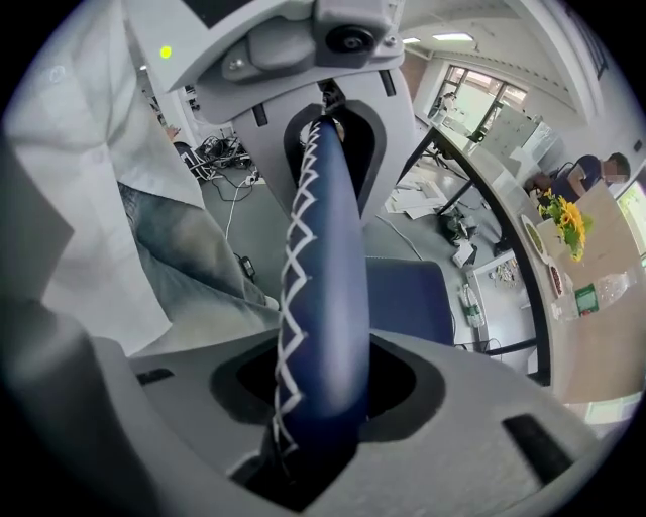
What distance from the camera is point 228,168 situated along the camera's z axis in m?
1.282

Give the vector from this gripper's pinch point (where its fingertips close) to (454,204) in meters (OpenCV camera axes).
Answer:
(1.263, -0.529, 1.071)

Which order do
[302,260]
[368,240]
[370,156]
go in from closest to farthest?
[302,260] < [370,156] < [368,240]

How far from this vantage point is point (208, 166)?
1120 millimetres

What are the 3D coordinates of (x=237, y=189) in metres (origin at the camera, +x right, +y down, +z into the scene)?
(-0.768, -0.561, 1.164)

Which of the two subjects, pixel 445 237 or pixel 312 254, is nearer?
pixel 312 254

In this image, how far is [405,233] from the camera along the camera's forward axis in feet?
3.630

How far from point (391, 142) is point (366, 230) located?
1052 millimetres

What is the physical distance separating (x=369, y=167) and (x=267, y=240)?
100.2cm

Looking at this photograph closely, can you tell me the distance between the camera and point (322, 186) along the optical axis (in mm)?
71

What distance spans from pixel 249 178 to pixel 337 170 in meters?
1.461

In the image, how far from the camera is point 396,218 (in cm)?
116.3

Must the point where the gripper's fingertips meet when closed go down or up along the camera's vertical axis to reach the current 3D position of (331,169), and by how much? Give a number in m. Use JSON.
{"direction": "up", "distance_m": 0.099}

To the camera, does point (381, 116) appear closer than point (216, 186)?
Yes

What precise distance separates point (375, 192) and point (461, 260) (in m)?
1.431

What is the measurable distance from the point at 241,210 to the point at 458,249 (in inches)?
71.79

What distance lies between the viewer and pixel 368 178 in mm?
89

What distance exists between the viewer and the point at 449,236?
1122mm

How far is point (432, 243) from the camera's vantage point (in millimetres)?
1095

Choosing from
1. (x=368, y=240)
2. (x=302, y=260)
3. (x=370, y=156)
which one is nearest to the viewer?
(x=302, y=260)

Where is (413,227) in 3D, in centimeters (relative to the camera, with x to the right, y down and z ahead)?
(72.4, -21.2, 114.3)

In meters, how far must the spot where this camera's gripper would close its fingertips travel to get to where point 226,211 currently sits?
1.282

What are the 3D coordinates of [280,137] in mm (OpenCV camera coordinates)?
(-25, -63, 70)

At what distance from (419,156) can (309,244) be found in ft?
3.195

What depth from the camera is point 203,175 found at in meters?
1.093

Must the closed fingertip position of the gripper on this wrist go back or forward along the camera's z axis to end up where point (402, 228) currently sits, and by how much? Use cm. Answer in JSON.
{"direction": "forward", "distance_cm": 102.0}

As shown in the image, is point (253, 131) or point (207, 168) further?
point (207, 168)
